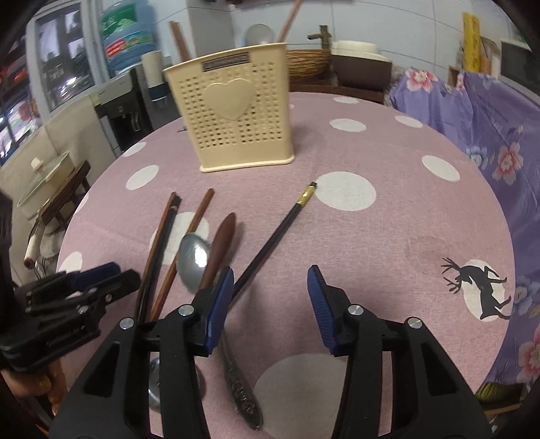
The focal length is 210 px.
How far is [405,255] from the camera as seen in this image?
0.497 ft

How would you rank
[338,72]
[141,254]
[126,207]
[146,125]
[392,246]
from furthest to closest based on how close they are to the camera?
[146,125], [338,72], [126,207], [141,254], [392,246]

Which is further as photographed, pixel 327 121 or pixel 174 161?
pixel 327 121

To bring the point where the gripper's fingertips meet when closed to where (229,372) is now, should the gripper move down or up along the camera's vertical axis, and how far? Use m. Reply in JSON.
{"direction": "down", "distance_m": 0.066}

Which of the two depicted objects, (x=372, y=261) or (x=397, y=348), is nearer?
(x=397, y=348)

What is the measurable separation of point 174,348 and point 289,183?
20.8 centimetres

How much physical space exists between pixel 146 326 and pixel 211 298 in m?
0.033

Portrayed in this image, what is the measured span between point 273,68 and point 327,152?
14.5cm

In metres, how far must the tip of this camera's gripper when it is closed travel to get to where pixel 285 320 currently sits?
0.037

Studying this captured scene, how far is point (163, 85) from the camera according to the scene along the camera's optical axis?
0.659m

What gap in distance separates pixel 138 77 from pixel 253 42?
0.691 meters

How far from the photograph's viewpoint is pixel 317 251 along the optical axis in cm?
16.9

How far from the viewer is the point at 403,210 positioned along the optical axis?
188mm

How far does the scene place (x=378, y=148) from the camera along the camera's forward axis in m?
0.277

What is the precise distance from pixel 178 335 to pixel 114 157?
1234 mm

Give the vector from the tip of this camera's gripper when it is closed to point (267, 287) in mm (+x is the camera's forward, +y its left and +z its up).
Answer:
(23, 3, -17)

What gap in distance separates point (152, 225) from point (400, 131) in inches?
17.51

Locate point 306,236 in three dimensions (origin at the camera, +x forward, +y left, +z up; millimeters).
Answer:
(182, -32, -16)

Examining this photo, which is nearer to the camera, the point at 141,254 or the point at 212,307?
the point at 212,307

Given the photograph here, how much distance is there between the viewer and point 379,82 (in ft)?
1.785

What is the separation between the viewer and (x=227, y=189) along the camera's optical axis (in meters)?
0.243

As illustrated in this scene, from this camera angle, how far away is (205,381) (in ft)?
0.340

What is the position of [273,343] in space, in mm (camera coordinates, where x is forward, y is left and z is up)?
(122, -2, -85)

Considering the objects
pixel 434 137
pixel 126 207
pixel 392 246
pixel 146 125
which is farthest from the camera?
pixel 146 125

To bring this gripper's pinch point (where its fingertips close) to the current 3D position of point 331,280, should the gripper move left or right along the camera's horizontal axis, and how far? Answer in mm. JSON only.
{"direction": "right", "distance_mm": 46}

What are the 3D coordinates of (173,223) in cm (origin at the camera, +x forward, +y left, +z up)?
(21.4, 10.9, -0.6)

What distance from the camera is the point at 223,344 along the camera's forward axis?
122mm
